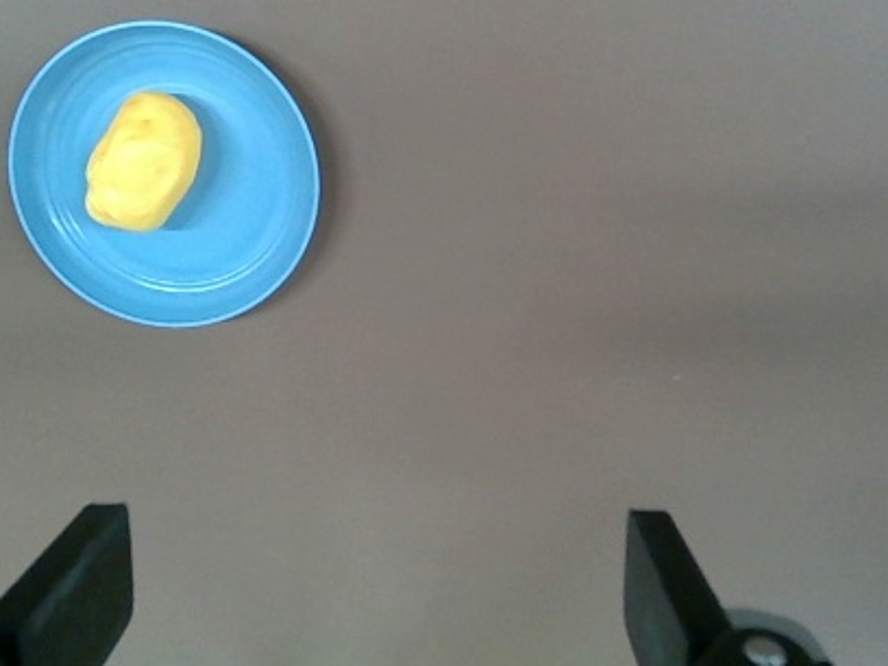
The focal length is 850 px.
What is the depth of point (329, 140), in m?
0.546
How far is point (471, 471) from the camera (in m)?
0.603
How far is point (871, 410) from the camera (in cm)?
58.3
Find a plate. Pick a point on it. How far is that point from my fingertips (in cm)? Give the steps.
Where the fingertips would meet: at (387, 527), depth ~ 16.4 cm
Plate: at (236, 238), depth ~ 55.6 cm
Forward = object depth - fingertip depth = 55.6 - 16.4 = 39.2 cm
Right of the fingertips ~ -12.6 cm
Down from the fingertips ~ -4.8 cm
Total distance = sqrt(forward**2 + right**2 + down**2) = sqrt(39.2**2 + (-12.6)**2 + (-4.8)**2) = 41.5 cm
